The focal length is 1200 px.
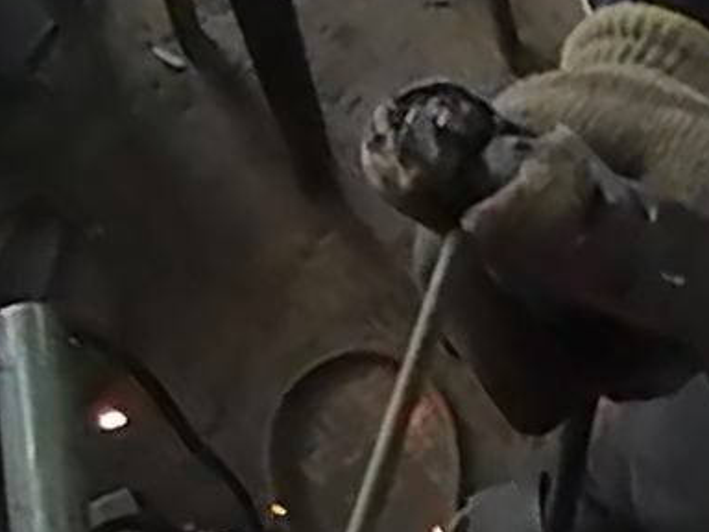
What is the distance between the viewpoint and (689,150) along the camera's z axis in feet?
1.037

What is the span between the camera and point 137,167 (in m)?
1.492

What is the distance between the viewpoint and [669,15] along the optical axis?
1.176 ft

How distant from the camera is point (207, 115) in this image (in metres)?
1.509

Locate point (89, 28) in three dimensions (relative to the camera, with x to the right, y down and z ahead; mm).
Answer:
(-334, -306, 1579)

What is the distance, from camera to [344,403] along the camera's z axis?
1.323 metres

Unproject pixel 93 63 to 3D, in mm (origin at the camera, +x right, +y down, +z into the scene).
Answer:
(-324, -258, 1559)

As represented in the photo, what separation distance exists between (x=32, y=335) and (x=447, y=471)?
90.0cm

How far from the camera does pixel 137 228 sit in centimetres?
144.4

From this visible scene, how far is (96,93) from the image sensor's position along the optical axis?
1.553m

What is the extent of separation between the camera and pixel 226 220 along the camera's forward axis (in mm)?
1430

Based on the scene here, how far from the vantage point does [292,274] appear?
1384 millimetres

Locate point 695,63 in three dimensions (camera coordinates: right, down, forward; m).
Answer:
(0.105, -0.062, 0.357)
